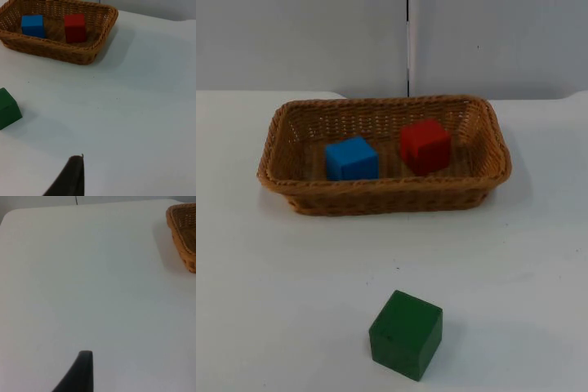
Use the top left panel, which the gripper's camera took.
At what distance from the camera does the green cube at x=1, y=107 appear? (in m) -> 0.442 metres
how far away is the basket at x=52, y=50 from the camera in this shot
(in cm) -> 57.2 centimetres
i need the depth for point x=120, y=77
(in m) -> 0.560 metres
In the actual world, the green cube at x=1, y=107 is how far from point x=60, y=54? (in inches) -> 7.8 inches
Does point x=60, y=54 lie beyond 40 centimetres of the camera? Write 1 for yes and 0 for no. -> 1
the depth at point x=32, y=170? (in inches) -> 16.2 inches
